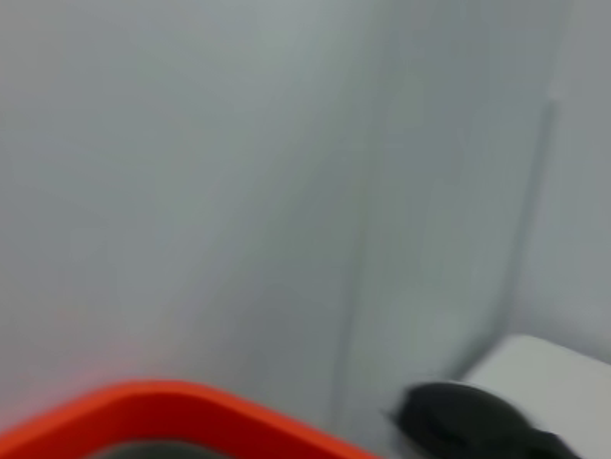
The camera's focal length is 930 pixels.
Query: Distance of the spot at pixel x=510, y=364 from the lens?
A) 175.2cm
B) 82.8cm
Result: B)
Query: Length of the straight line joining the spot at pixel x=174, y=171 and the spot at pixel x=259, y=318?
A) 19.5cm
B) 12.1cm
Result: B)
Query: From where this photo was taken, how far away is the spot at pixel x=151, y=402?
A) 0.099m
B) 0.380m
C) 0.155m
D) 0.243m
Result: B)
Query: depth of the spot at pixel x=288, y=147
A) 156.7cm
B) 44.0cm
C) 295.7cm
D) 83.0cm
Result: B)
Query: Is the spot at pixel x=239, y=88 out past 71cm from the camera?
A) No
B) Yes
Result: A)
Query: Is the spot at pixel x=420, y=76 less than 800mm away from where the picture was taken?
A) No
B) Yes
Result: B)
